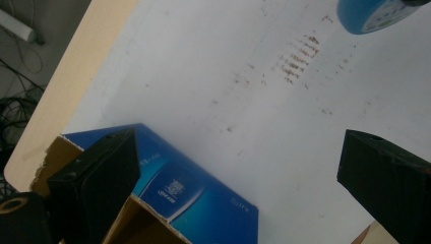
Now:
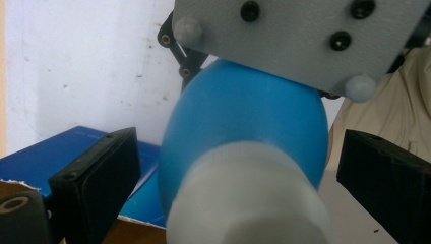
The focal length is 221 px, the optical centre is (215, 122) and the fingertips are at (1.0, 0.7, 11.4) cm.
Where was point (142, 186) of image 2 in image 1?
[192, 205]
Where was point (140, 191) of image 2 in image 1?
[190, 210]
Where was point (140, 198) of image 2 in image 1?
[190, 218]
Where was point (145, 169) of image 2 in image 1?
[194, 189]
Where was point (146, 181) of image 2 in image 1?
[195, 202]
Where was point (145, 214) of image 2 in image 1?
[197, 236]
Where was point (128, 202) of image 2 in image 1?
[179, 219]
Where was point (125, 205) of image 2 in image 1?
[177, 220]
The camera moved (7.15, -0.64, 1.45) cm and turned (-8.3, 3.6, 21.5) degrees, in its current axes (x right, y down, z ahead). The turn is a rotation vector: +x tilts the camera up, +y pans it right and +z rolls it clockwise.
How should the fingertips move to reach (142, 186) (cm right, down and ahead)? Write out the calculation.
In image 1: (192, 205)
Lens distortion: small
Corrected for the turn = (192, 205) rotated by (8.3, -3.6, -21.5) degrees = (205, 176)
Disparity in x = 205 − 142 = 63 px
Pixels from centre = 205 − 215 = -10 px
Depth = (focal length × move right − pixels from centre × move ahead) ÷ disparity = (221 × 7.15 − (-10) × 1.45) ÷ 63 = (1580.15 − (-14.5)) ÷ 63 = 1594.65 ÷ 63 = 25.3 cm
Right of the camera = (x − centre x) × depth ÷ focal length = (142 − 215) × 25.3 ÷ 221 = -8.4 cm
Down from the camera = (y − centre y) × depth ÷ focal length = (186 − 122) × 25.3 ÷ 221 = 7.3 cm
Offset = (right, down, depth) − fingertips = (-8.4, 7.3, 25.3) − (1.0, 0.7, 11.4) = (-9.4, 6.6, 13.9) cm
Is that point where the fingertips would close? no
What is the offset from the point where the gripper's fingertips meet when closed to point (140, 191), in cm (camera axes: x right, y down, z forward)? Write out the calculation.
In image 1: (190, 210)
Lens distortion: small
Corrected for the turn = (190, 210) rotated by (8.3, -3.6, -21.5) degrees = (205, 181)
Disparity in x = 205 − 140 = 65 px
Pixels from centre = 205 − 215 = -10 px
Depth = (focal length × move right − pixels from centre × move ahead) ÷ disparity = (221 × 7.15 − (-10) × 1.45) ÷ 65 = (1580.15 − (-14.5)) ÷ 65 = 1594.65 ÷ 65 = 24.5 cm
Right of the camera = (x − centre x) × depth ÷ focal length = (140 − 215) × 24.5 ÷ 221 = -8.3 cm
Down from the camera = (y − centre y) × depth ÷ focal length = (191 − 122) × 24.5 ÷ 221 = 7.6 cm
Offset = (right, down, depth) − fingertips = (-8.3, 7.6, 24.5) − (1.0, 0.7, 11.4) = (-9.3, 6.9, 13.1) cm
Is that point where the fingertips would close? no
